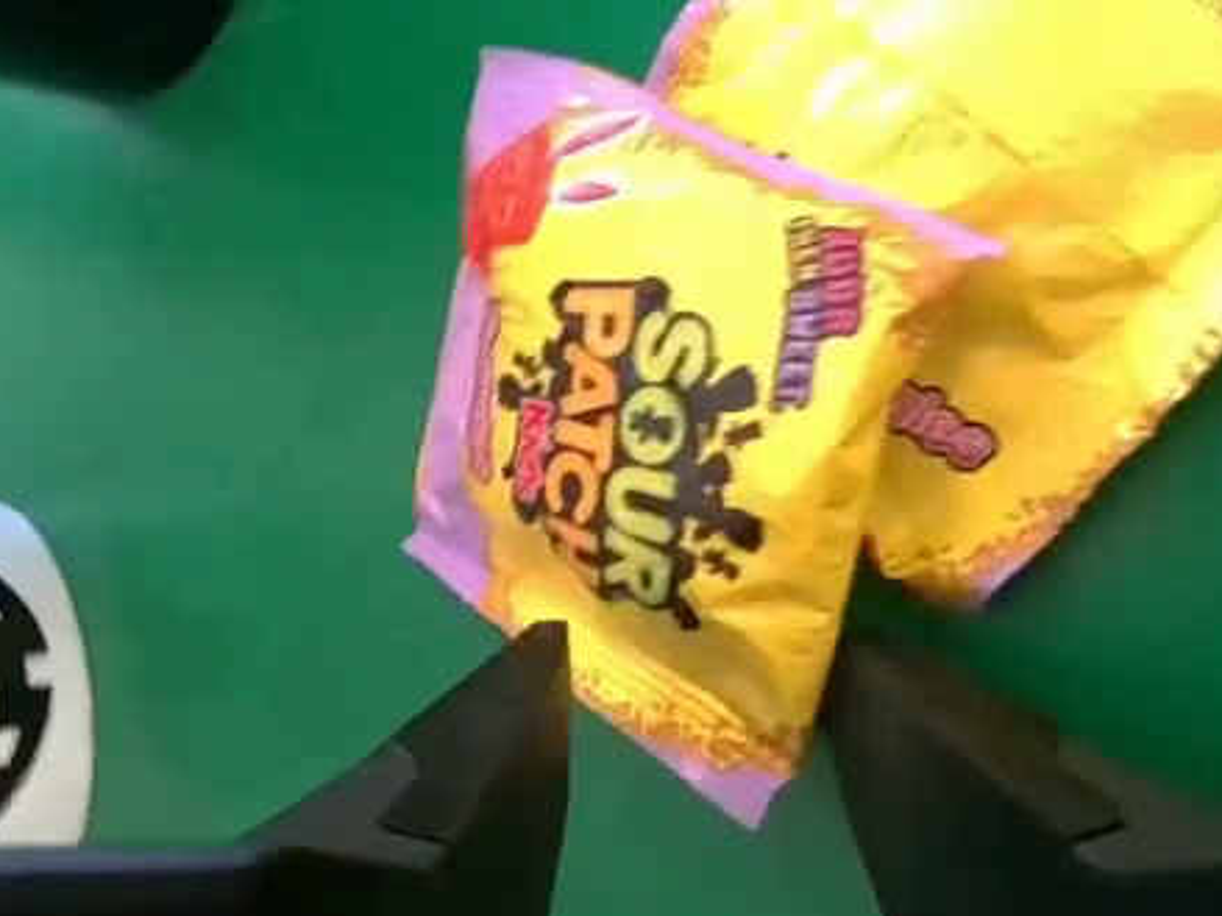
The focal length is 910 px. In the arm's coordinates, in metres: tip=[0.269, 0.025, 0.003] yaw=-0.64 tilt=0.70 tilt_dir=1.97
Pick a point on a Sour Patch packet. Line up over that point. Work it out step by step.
Sour Patch packet: at (655, 432)
Spot straight below the gripper: (718, 655)
Gap right in the picture ≈ -0.002 m
Gap up in the picture ≈ 0.026 m
Picture right, in the arm's axes = (cos(yaw), sin(yaw)) = (cos(-0.64), sin(-0.64)) = (0.802, -0.597)
Picture up, in the arm's axes = (-sin(yaw), cos(yaw)) = (0.597, 0.802)
Move = gap right · picture right + gap up · picture up = -0.002 · (0.802, -0.597) + 0.026 · (0.597, 0.802) = (0.014, 0.022) m
Goal = tip + move = (0.269, 0.025) + (0.014, 0.022) = (0.283, 0.047) m
Length of the move = √(0.014² + 0.022²) = 0.026 m
Lined up already (within 0.02 m)? 0.026 ≥ 0.02, so no
